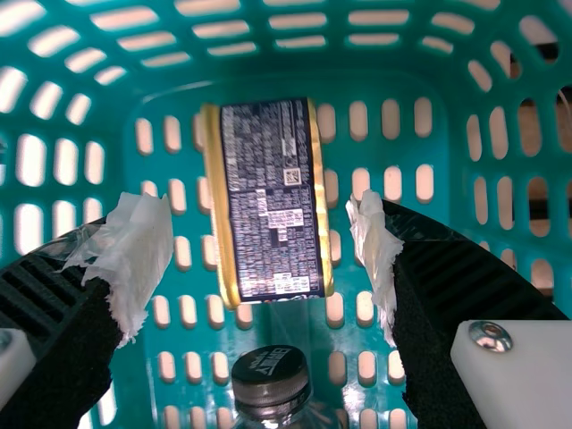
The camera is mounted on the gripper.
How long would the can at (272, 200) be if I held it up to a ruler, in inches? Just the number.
3.5
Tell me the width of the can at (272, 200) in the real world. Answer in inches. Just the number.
1.9
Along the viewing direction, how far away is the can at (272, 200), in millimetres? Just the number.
152
